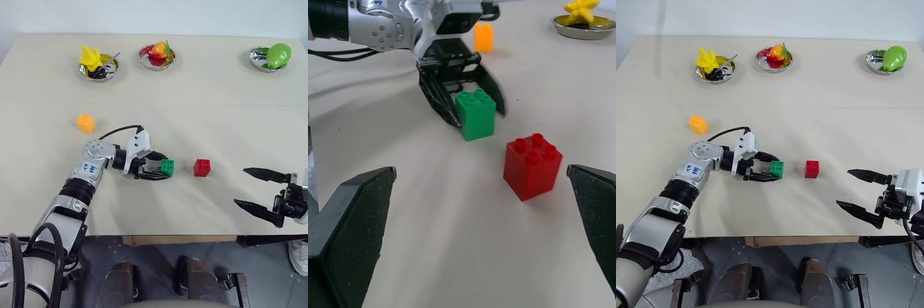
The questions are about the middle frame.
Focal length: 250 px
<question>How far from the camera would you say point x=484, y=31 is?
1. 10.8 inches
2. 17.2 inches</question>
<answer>2</answer>
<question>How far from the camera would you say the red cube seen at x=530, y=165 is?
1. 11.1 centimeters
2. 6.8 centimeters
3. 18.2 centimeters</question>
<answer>3</answer>
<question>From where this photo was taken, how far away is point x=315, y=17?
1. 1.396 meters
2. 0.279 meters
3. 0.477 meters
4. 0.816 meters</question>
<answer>2</answer>
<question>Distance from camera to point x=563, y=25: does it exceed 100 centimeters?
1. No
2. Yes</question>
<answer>1</answer>
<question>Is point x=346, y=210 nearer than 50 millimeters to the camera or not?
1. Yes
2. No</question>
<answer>2</answer>
